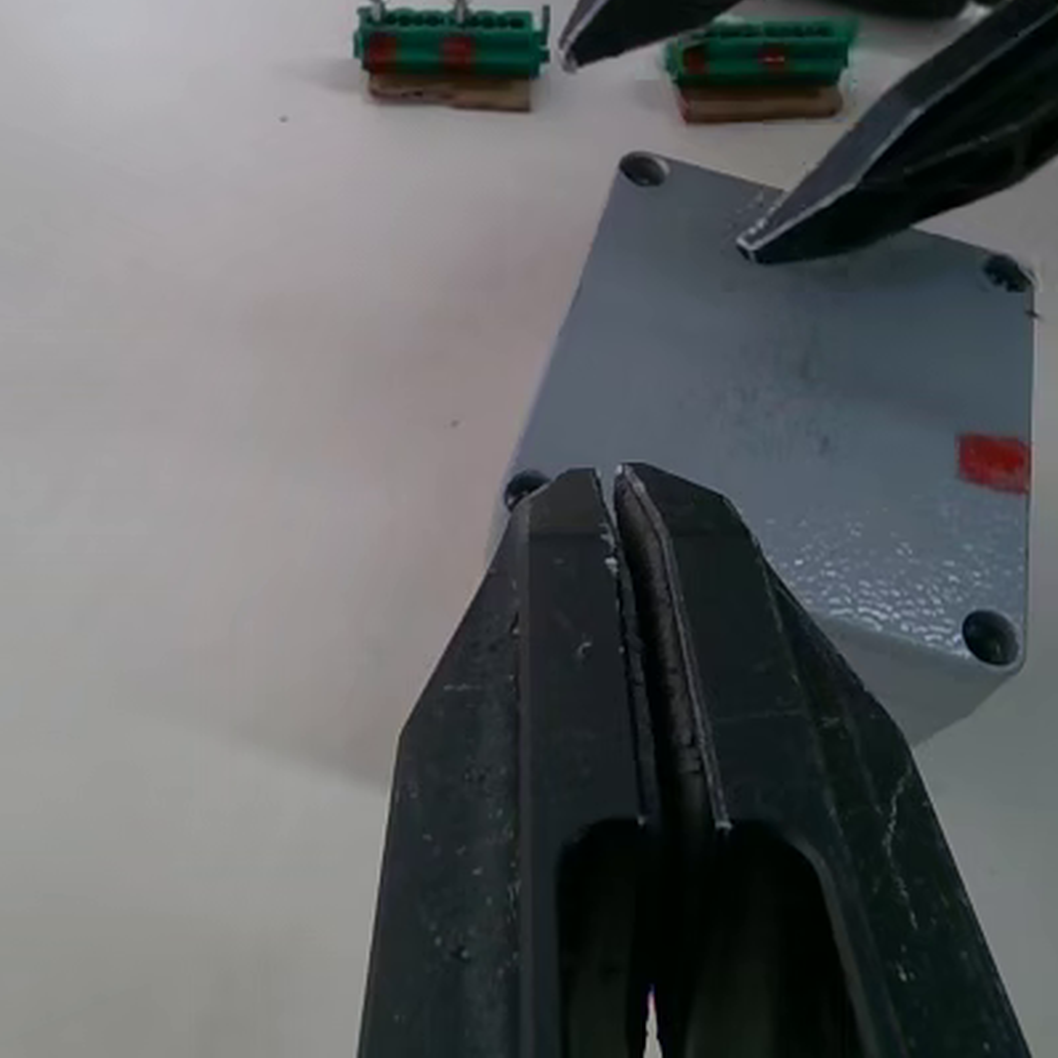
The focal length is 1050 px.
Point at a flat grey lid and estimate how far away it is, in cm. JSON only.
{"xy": [804, 381], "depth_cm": 14.5}
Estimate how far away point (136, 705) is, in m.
0.171
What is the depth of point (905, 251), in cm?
16.0
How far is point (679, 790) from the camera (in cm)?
6.1
